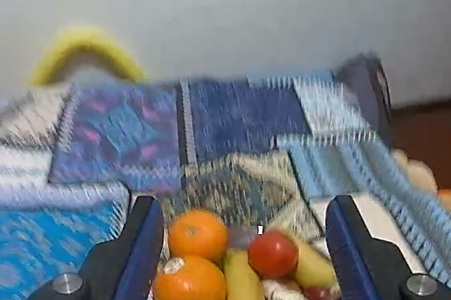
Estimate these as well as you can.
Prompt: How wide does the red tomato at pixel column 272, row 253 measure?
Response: approximately 4.8 cm

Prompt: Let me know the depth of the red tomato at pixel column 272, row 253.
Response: approximately 37.0 cm

